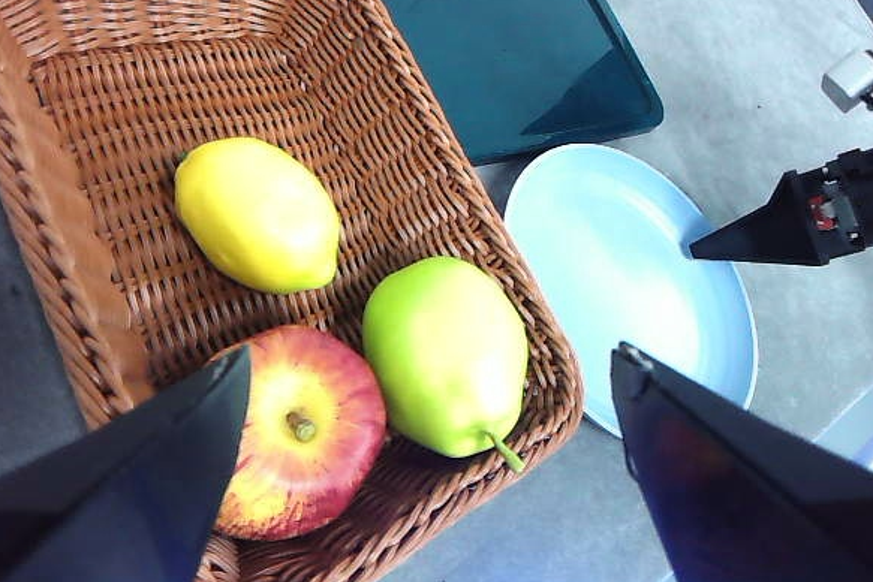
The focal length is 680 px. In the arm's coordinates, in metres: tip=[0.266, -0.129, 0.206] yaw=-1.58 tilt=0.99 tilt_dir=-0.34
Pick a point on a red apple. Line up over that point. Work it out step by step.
Red apple: at (304, 425)
Going straight down, the gripper lands at: (222, 534)
Gap right in the image ~ 0.010 m
Gap up in the image ~ 0.026 m
Image right, in the arm's axes = (cos(yaw), sin(yaw)) = (cos(-1.58), sin(-1.58)) = (-0.009, -1.000)
Image up, in the arm's axes = (-sin(yaw), cos(yaw)) = (1.000, -0.009)
Move = gap right * image right + gap up * image up = 0.010 * (-0.009, -1.000) + 0.026 * (1.000, -0.009) = (0.026, -0.010) m
Target = tip + move = (0.266, -0.129) + (0.026, -0.010) = (0.292, -0.139) m
Distance to move = sqrt(0.026**2 + (-0.010)**2) = 0.028 m
Lined up before the move (within 0.02 m)? 0.028 >= 0.02, so no
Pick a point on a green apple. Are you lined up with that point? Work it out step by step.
Green apple: at (445, 349)
Going straight down, the gripper lands at: (222, 534)
Gap right in the image ~ 0.059 m
Gap up in the image ~ 0.059 m
Image right, in the arm's axes = (cos(yaw), sin(yaw)) = (cos(-1.58), sin(-1.58)) = (-0.009, -1.000)
Image up, in the arm's axes = (-sin(yaw), cos(yaw)) = (1.000, -0.009)
Move = gap right * image right + gap up * image up = 0.059 * (-0.009, -1.000) + 0.059 * (1.000, -0.009) = (0.058, -0.060) m
Target = tip + move = (0.266, -0.129) + (0.058, -0.060) = (0.324, -0.189) m
Distance to move = sqrt(0.058**2 + (-0.060)**2) = 0.083 m
Lined up (within 0.02 m)? 0.083 >= 0.02, so no
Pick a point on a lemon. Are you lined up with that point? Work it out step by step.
Lemon: at (259, 214)
Going straight down, the gripper lands at: (222, 534)
Gap right in the image ~ -0.015 m, after correcting for the viewing angle (in raw pixels, the point is right of the landing spot)
Gap up in the image ~ 0.109 m
Image right, in the arm's axes = (cos(yaw), sin(yaw)) = (cos(-1.58), sin(-1.58)) = (-0.009, -1.000)
Image up, in the arm's axes = (-sin(yaw), cos(yaw)) = (1.000, -0.009)
Move = gap right * image right + gap up * image up = -0.015 * (-0.009, -1.000) + 0.109 * (1.000, -0.009) = (0.109, 0.014) m
Target = tip + move = (0.266, -0.129) + (0.109, 0.014) = (0.375, -0.115) m
Distance to move = sqrt(0.109**2 + 0.014**2) = 0.110 m
Lined up (within 0.02 m)? 0.110 >= 0.02, so no
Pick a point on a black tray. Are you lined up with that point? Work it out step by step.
Black tray: at (512, 50)
Going straight down, the gripper lands at: (222, 534)
Gap right in the image ~ 0.152 m
Gap up in the image ~ 0.327 m
Image right, in the arm's axes = (cos(yaw), sin(yaw)) = (cos(-1.58), sin(-1.58)) = (-0.009, -1.000)
Image up, in the arm's axes = (-sin(yaw), cos(yaw)) = (1.000, -0.009)
Move = gap right * image right + gap up * image up = 0.152 * (-0.009, -1.000) + 0.327 * (1.000, -0.009) = (0.326, -0.155) m
Target = tip + move = (0.266, -0.129) + (0.326, -0.155) = (0.592, -0.284) m
Distance to move = sqrt(0.326**2 + (-0.155)**2) = 0.361 m
Lined up (within 0.02 m)? 0.361 >= 0.02, so no
